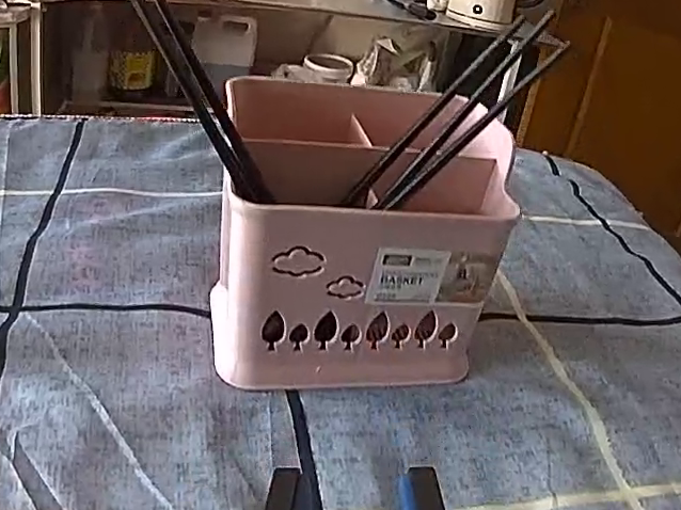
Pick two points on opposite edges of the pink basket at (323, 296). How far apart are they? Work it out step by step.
Physical span ≈ 17.1 cm
Edges: (354, 385), (378, 89)
Span in pixels = sqrt((378 - 354)^2 + (385 - 89)^2) = 297 px
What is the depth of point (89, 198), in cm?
47.2
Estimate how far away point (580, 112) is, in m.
1.546
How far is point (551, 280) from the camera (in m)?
0.492
